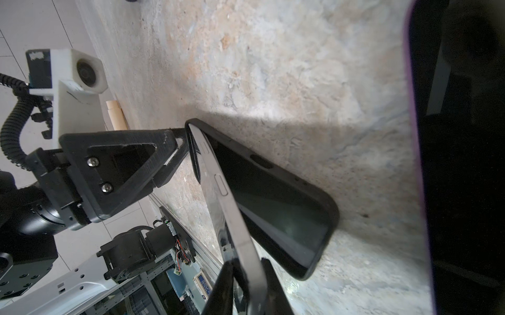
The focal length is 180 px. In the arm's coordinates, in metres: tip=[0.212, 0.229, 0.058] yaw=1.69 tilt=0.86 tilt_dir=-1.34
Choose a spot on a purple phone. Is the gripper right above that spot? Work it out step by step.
Purple phone: at (450, 137)
Spot straight below the gripper: (286, 230)
Offset right in the image ≈ 0.044 m
Offset up in the image ≈ 0.074 m
Image right, in the arm's axes = (cos(yaw), sin(yaw)) = (cos(1.69), sin(1.69)) = (-0.119, 0.993)
Image up, in the arm's axes = (-sin(yaw), cos(yaw)) = (-0.993, -0.119)
Move = offset right × image right + offset up × image up = 0.044 × (-0.119, 0.993) + 0.074 × (-0.993, -0.119) = (-0.079, 0.035) m
Goal = tip + move = (0.212, 0.229) + (-0.079, 0.035) = (0.133, 0.264) m
Distance to move = √((-0.079)² + 0.035²) = 0.086 m
Lined up (within 0.02 m)? 0.086 ≥ 0.02, so no
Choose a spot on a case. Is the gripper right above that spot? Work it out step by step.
Case: at (295, 218)
Spot straight below the gripper: (286, 230)
Offset right in the image ≈ 0.005 m
Offset up in the image ≈ 0.014 m
Image right, in the arm's axes = (cos(yaw), sin(yaw)) = (cos(1.69), sin(1.69)) = (-0.119, 0.993)
Image up, in the arm's axes = (-sin(yaw), cos(yaw)) = (-0.993, -0.119)
Move = offset right × image right + offset up × image up = 0.005 × (-0.119, 0.993) + 0.014 × (-0.993, -0.119) = (-0.014, 0.003) m
Goal = tip + move = (0.212, 0.229) + (-0.014, 0.003) = (0.198, 0.232) m
Distance to move = √((-0.014)² + 0.003²) = 0.014 m
Lined up (within 0.02 m)? 0.014 < 0.02, so yes
